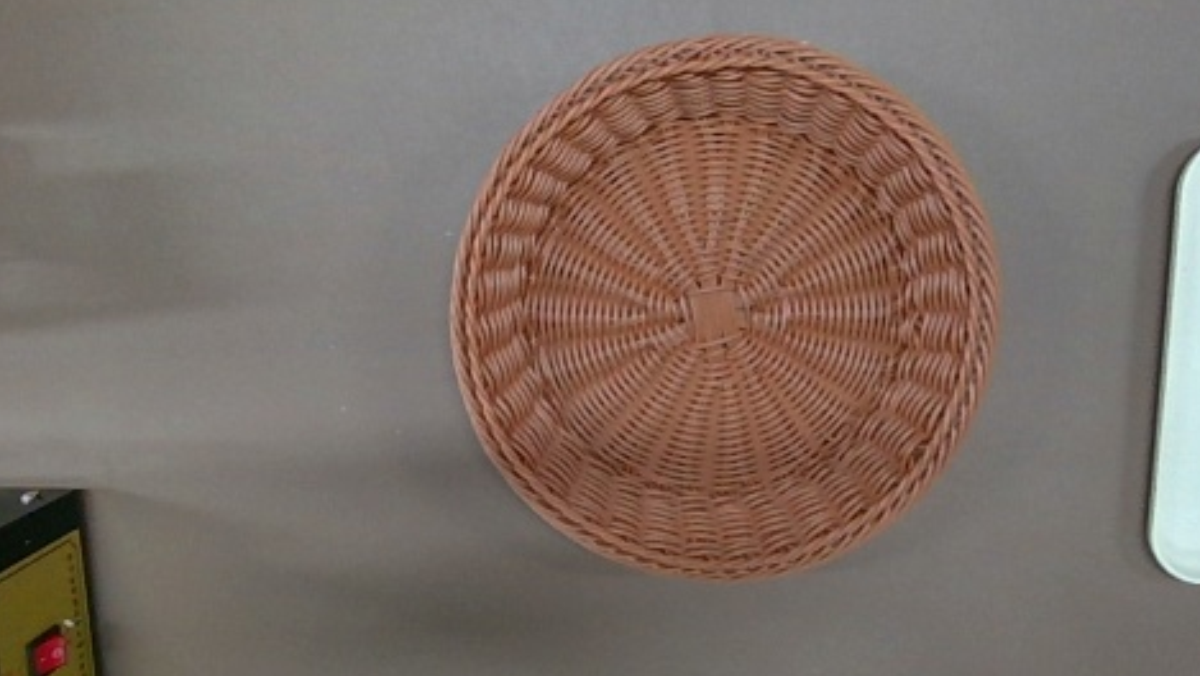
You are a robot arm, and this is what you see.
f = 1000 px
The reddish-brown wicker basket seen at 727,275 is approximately 0.290 m in width.
